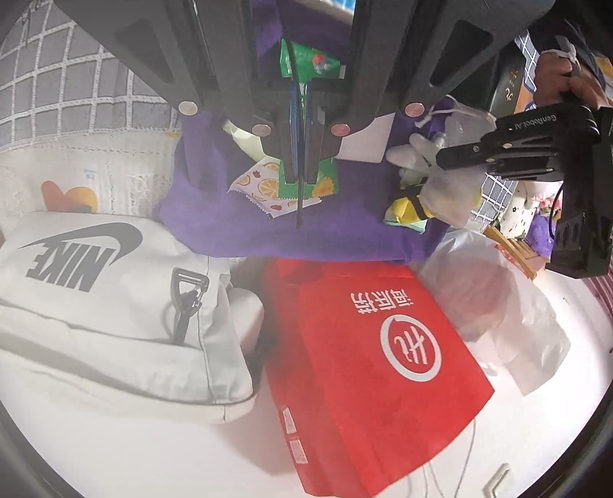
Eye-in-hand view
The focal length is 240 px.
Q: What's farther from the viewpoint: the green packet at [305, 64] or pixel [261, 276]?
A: pixel [261, 276]
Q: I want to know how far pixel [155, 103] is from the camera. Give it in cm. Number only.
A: 13.6
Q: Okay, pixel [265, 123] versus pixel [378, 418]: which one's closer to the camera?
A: pixel [265, 123]
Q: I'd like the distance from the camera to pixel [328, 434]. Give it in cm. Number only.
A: 13.6
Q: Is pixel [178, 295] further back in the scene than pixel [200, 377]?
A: Yes.
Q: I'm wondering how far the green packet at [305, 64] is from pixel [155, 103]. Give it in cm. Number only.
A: 11.8
